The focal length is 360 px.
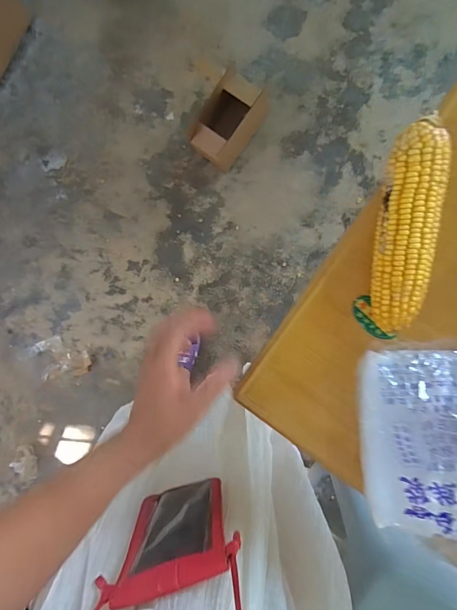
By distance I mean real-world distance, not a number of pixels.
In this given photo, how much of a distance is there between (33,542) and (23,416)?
105.3 cm

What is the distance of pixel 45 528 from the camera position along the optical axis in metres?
0.269

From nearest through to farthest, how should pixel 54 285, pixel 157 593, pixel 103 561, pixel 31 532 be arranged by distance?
1. pixel 31 532
2. pixel 157 593
3. pixel 103 561
4. pixel 54 285

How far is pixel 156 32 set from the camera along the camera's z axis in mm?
1005

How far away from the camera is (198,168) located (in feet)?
3.366

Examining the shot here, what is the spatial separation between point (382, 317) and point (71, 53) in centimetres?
119.2

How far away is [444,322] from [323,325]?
0.104 metres

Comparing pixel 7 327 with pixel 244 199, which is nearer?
pixel 244 199

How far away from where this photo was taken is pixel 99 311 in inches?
43.32

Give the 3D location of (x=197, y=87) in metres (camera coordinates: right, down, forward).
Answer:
(-0.087, -0.606, 1.014)

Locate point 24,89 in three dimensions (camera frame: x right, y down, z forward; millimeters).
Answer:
(-597, -630, 1066)

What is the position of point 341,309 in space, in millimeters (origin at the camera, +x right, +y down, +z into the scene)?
(105, 4, 337)

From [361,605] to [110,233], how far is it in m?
1.096

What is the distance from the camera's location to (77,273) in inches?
43.13

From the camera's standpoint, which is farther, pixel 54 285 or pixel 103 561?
pixel 54 285

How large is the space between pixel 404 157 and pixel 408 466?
25.1 cm

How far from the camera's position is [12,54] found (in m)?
1.040

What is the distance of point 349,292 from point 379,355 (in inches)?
2.42

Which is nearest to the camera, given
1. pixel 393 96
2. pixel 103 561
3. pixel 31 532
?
pixel 31 532

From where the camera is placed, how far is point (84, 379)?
1.127m

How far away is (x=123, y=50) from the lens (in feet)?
3.356

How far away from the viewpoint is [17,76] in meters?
1.060

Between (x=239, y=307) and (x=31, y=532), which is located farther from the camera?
(x=239, y=307)
